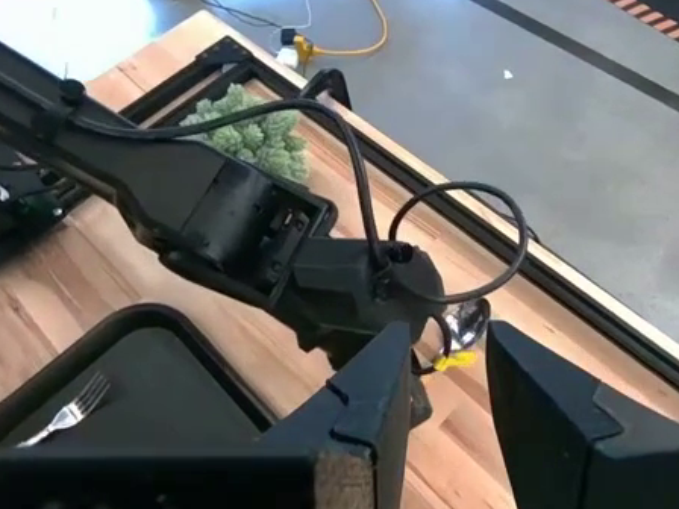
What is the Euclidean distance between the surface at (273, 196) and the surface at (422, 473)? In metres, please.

0.303

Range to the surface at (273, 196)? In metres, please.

0.319

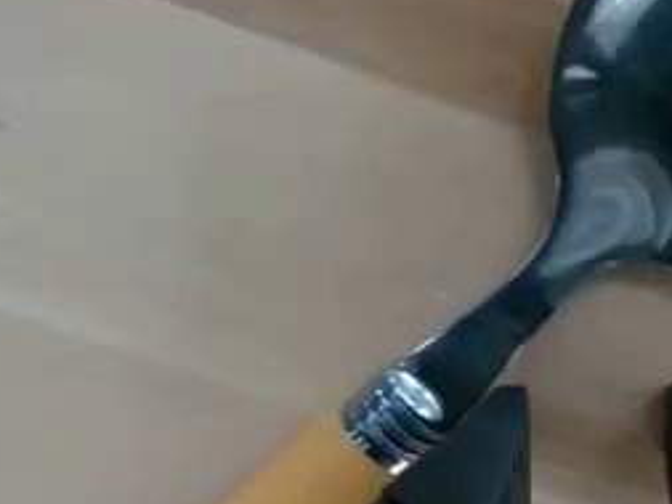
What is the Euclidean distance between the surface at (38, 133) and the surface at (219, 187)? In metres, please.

0.021

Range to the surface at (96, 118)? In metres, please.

0.107

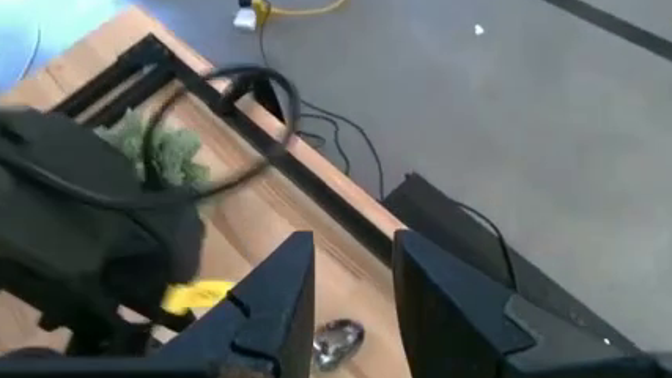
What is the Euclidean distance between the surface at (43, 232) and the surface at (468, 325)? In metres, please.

0.180

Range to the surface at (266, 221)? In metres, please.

0.556

